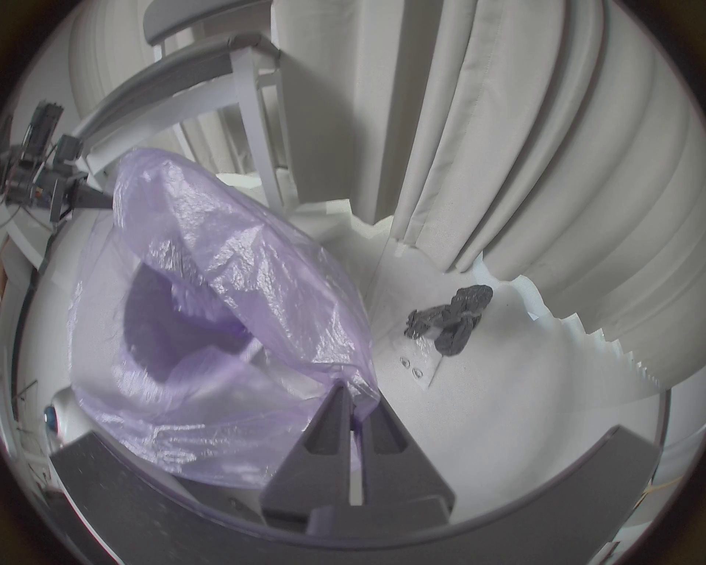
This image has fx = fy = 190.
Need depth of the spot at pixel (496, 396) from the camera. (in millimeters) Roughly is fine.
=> Roughly 323 mm.
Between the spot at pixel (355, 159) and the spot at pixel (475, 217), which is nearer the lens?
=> The spot at pixel (475, 217).
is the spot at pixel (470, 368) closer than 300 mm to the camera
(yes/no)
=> No.
